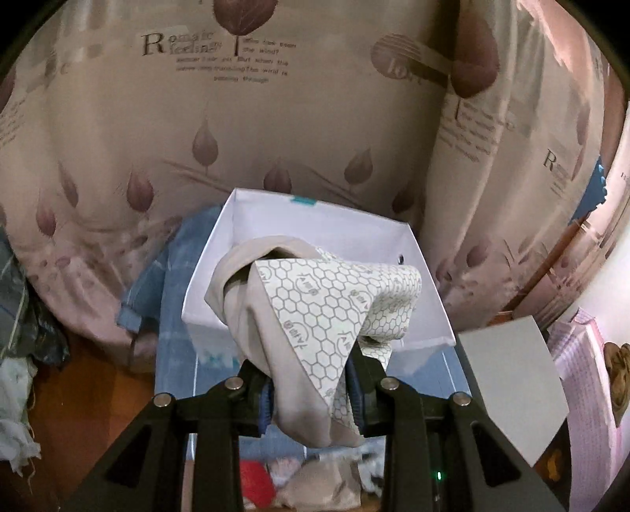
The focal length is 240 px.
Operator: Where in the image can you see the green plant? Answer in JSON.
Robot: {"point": null}
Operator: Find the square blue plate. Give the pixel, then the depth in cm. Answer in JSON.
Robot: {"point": null, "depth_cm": null}
